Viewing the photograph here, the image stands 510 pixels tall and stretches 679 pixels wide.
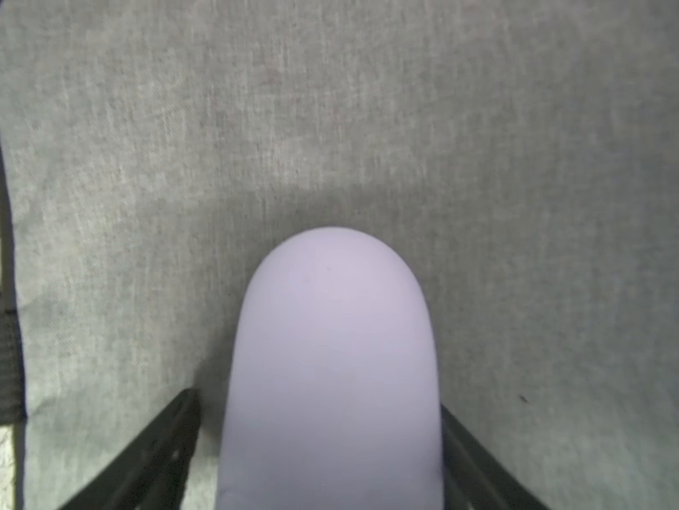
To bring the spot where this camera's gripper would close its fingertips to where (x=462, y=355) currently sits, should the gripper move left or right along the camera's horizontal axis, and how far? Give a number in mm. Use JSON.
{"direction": "right", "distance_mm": 49}

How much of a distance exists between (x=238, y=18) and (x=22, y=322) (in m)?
0.12

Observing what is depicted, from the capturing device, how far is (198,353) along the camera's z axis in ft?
0.29

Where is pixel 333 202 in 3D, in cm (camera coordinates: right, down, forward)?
(-0.2, -1.6, 9.3)

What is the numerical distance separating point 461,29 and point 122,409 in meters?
0.16

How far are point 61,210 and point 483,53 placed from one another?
148 mm

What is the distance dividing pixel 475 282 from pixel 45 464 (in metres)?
0.15

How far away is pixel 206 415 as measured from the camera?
9.0 centimetres

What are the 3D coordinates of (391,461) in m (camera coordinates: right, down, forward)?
(0.012, 0.045, 0.069)

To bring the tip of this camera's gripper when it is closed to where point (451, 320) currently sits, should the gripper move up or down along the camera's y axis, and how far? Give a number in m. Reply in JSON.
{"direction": "up", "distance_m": 0.030}

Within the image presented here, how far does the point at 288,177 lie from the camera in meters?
0.09

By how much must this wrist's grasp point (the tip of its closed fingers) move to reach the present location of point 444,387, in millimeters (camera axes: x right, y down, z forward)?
(43, -11, 0)

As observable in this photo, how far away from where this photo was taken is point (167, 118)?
8.8 centimetres

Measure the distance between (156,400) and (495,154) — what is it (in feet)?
0.44

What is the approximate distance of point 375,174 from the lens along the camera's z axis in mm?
94

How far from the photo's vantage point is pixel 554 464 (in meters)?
0.10

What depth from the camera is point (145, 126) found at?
87 millimetres

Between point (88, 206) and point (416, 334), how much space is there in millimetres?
111

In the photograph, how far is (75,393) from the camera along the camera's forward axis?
0.284 ft

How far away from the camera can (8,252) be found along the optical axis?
3.38 inches

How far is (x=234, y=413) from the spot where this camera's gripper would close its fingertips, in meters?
0.03

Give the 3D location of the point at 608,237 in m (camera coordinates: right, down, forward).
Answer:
(0.083, -0.005, 0.099)

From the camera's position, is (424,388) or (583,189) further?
(583,189)
